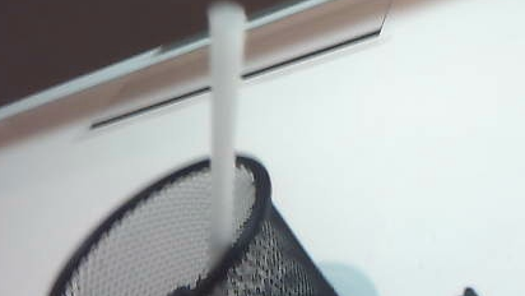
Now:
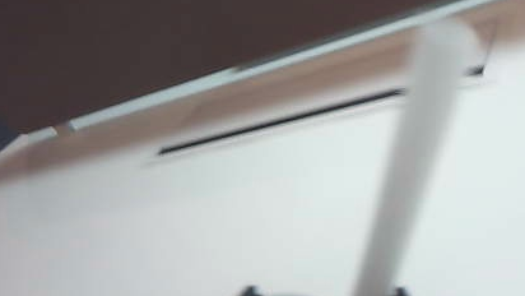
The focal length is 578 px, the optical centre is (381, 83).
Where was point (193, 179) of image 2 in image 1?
[126, 144]
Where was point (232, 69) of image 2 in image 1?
[156, 50]
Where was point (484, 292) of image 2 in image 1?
[373, 186]
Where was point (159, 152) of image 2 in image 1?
[91, 126]
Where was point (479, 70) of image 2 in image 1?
[377, 33]
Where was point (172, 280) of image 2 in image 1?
hidden
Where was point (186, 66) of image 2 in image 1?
[111, 49]
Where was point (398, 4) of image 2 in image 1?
out of view
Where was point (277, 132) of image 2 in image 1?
[203, 98]
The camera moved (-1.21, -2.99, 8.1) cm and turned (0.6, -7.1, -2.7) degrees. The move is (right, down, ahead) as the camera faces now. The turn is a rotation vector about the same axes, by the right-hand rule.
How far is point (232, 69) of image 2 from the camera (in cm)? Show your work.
Match in image 1: (156, 50)
Lens distortion: small
Without the rotation = (156, 50) rotated by (-0.6, 7.1, 2.7) degrees = (237, 49)
Parallax in y = 49 - 69 = -20 px
Pixels from centre = 49 - 83 = -34 px
Depth = (focal length * move down - pixels from centre * move ahead) / parallax = (578 * (-2.99) - (-34) * 8.1) / (-20) = (-1728.22 - (-275.4)) / (-20) = -1452.82 / (-20) = 72.6 cm
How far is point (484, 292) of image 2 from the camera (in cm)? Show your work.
Match in image 1: (373, 186)
Lens distortion: small
Without the rotation = (373, 186) rotated by (-0.6, 7.1, 2.7) degrees = (440, 194)
Parallax in y = 194 - 292 = -98 px
Pixels from centre = 194 - 83 = 111 px
Depth = (focal length * move down - pixels from centre * move ahead) / parallax = (578 * (-2.99) - 111 * 8.1) / (-98) = (-1728.22 - 899.1) / (-98) = -2627.32 / (-98) = 26.8 cm
